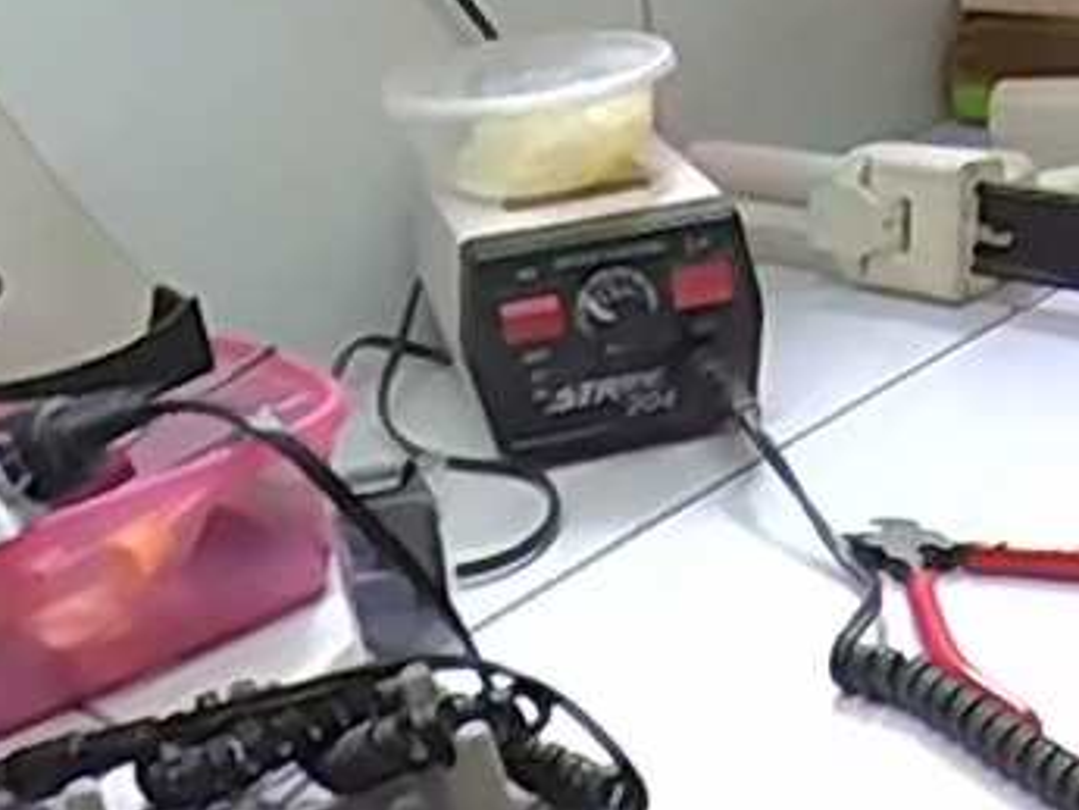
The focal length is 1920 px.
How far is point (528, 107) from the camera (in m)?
0.70
